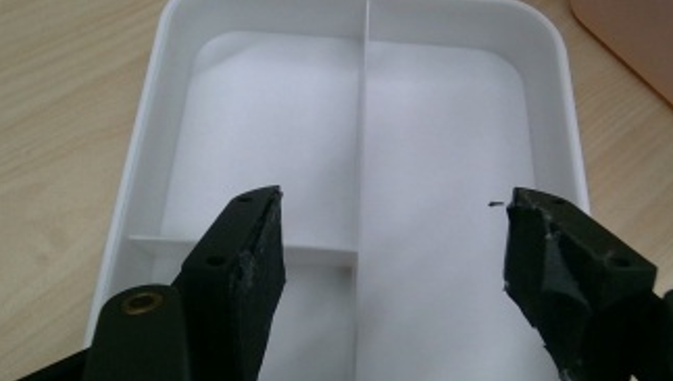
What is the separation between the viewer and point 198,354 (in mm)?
75

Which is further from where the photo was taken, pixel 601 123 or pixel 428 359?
pixel 601 123

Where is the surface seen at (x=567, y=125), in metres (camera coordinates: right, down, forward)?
(0.089, -0.025, 0.170)

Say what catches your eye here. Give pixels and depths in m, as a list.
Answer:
- tray (355, 159): 0.188 m

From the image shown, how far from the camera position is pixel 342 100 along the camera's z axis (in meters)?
0.198

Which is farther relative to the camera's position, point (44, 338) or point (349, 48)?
point (349, 48)

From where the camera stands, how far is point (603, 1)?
196 millimetres

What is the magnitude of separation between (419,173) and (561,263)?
0.359 feet

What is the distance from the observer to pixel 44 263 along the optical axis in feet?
0.559

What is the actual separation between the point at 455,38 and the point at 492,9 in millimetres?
21

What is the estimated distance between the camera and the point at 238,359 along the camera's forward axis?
74 millimetres

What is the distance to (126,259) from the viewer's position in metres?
0.153

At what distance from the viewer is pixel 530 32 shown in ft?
0.632

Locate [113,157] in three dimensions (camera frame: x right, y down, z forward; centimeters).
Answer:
(-8.9, -1.3, 18.6)

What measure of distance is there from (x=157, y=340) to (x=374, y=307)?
11.5 cm

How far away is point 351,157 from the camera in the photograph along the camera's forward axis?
189 mm

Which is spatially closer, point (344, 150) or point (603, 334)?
point (603, 334)

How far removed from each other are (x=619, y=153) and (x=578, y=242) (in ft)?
0.476
